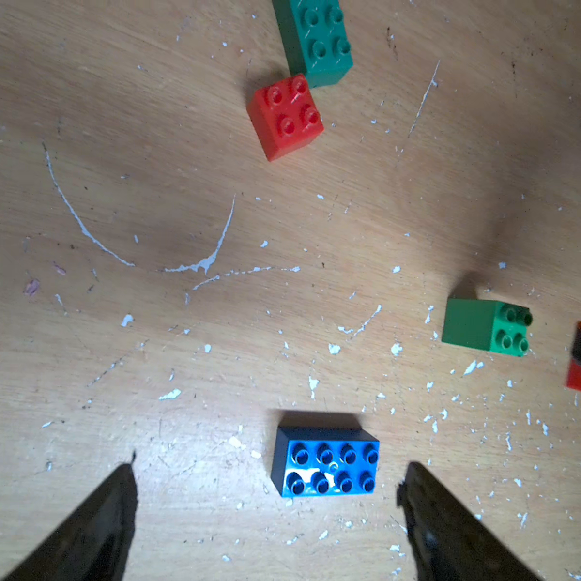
If a printer prints this photo starting from its top edge, which of the blue brick at [324, 458] or the small green lego brick at [485, 325] gets printed first? the small green lego brick
If a horizontal line sweeps up the photo from its bottom edge, which would it touch first, the small green lego brick at [485, 325] or the blue brick at [324, 458]? the blue brick
If you listed the objects in the order a Hebrew reader scans a line, which comes last, the small green lego brick at [485, 325] or the blue brick at [324, 458]? the blue brick
In a list sorted by increasing x-coordinate, would an object exactly at the image centre come before or after the small green lego brick at [485, 325]? before
